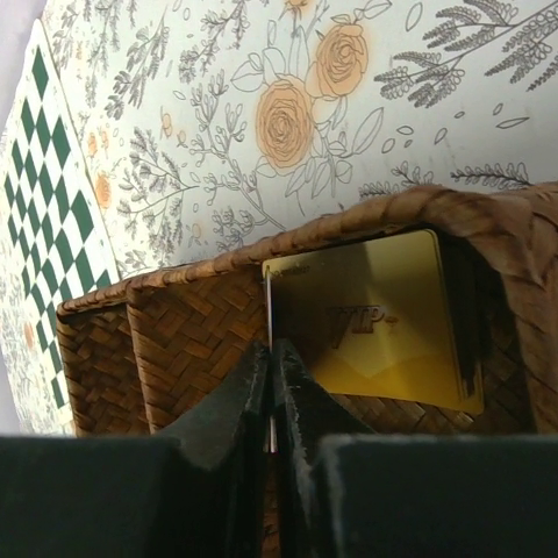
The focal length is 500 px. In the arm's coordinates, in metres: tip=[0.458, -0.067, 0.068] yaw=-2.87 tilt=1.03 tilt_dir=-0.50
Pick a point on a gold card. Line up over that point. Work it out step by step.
Gold card: pixel (360, 310)
Going straight down, the gripper lands at: (363, 319)
Error right in the image ~ -0.001 m
Error up in the image ~ 0.003 m
Image right, in the arm's axes = (cos(yaw), sin(yaw)) = (cos(-2.87), sin(-2.87)) = (-0.963, -0.268)
Image up, in the arm's axes = (-sin(yaw), cos(yaw)) = (0.268, -0.963)
Move = error right * image right + error up * image up = -0.001 * (-0.963, -0.268) + 0.003 * (0.268, -0.963) = (0.002, -0.003) m
Target = tip + move = (0.458, -0.067) + (0.002, -0.003) = (0.460, -0.070) m
Length of the move = sqrt(0.002**2 + (-0.003)**2) = 0.004 m
Lined up to begin with (within 0.02 m)? 0.004 < 0.02, so yes
